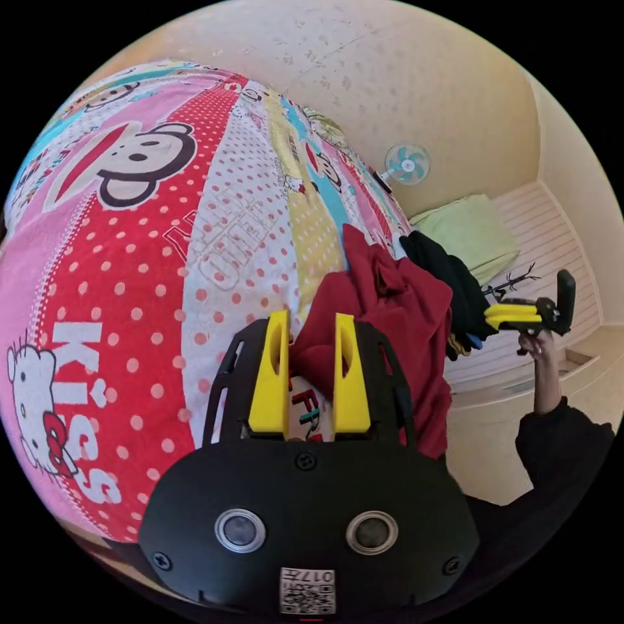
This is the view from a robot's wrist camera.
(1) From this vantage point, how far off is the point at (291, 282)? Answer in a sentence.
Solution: Its depth is about 192 mm.
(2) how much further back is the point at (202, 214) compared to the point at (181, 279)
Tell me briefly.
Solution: by 29 mm
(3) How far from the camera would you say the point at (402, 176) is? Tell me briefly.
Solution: 1175 mm from the camera.
